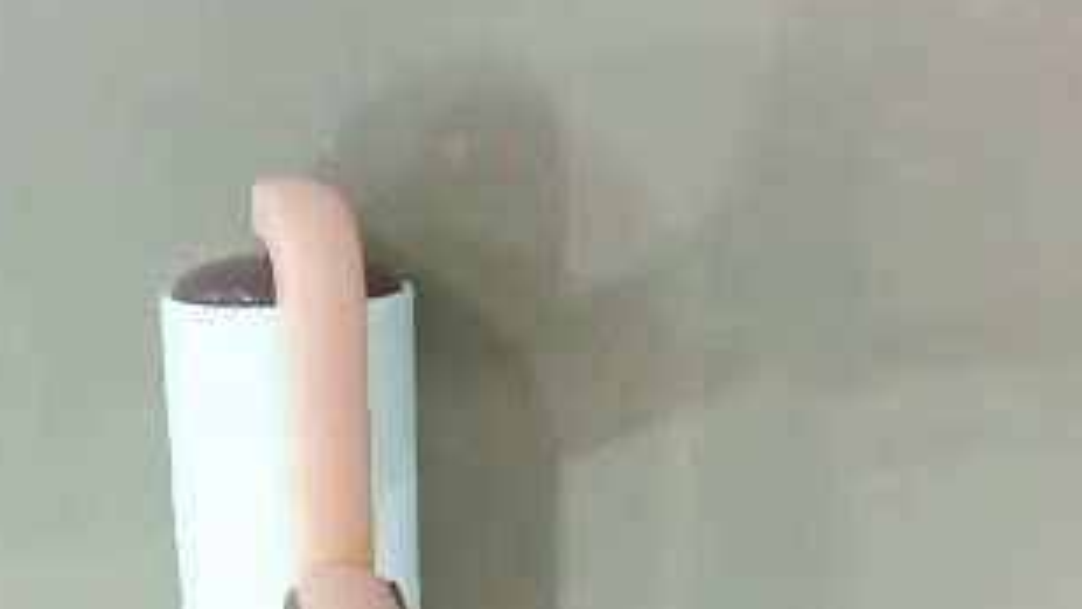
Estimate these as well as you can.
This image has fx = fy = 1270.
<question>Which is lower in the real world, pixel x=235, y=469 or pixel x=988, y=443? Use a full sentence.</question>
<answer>Of pixel x=235, y=469 and pixel x=988, y=443, pixel x=988, y=443 is lower.</answer>
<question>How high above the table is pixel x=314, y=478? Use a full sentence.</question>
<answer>Relative to the table, the height of pixel x=314, y=478 is 5.5 cm.</answer>
